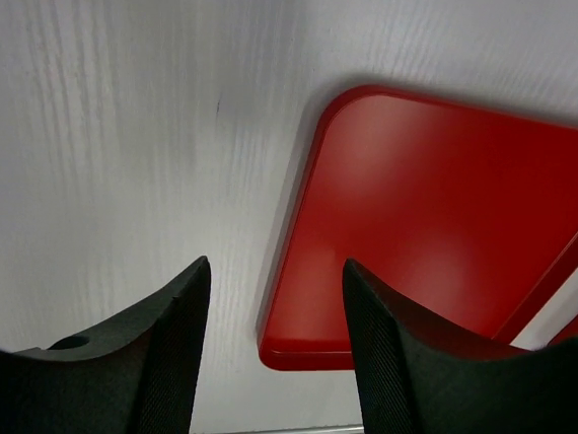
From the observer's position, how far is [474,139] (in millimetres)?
191

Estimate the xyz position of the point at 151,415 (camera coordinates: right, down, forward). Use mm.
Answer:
(-26, 37, 73)

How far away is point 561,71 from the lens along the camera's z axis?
179mm

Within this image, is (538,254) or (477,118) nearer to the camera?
(477,118)

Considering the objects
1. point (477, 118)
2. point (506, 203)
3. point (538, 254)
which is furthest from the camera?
point (538, 254)

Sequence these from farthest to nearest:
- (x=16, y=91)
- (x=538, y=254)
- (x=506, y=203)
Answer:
(x=538, y=254), (x=506, y=203), (x=16, y=91)

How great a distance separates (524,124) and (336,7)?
0.362ft

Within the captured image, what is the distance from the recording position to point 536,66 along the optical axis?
0.17 metres

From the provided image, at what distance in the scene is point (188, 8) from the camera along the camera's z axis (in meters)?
0.14

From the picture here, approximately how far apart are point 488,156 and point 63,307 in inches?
9.29

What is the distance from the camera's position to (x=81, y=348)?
0.218 feet

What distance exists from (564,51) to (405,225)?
10.6 cm

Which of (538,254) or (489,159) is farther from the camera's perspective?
(538,254)

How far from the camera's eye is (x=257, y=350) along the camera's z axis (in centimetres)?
26.3

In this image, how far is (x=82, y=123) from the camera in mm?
156

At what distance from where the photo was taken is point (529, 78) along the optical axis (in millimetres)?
178

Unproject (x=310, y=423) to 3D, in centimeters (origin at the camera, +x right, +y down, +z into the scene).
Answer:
(1.9, 17.5, 33.7)

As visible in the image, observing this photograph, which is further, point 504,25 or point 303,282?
point 303,282

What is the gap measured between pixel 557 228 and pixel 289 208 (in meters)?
0.17

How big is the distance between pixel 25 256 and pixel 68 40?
108 mm

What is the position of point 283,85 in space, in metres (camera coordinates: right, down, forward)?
(-0.002, -0.053, 0.161)

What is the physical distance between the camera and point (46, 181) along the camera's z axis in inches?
6.61

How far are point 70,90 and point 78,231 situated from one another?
6.8 cm
